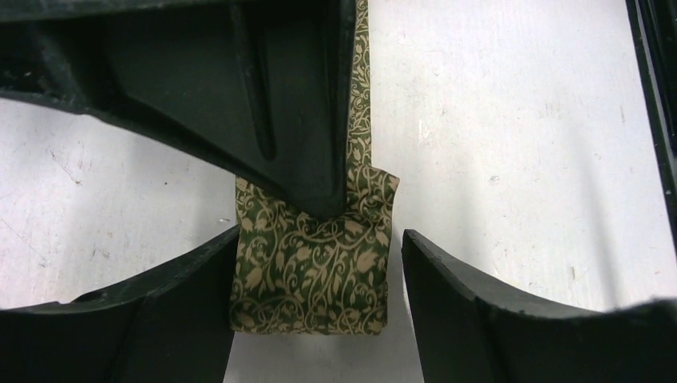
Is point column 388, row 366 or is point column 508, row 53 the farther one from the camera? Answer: point column 508, row 53
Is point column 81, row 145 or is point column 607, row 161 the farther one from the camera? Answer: point column 607, row 161
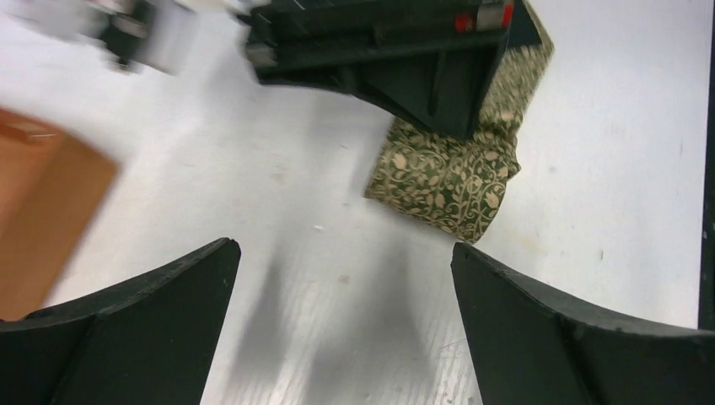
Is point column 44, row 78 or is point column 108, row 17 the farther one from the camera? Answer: point column 44, row 78
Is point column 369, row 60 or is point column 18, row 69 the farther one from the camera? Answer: point column 18, row 69
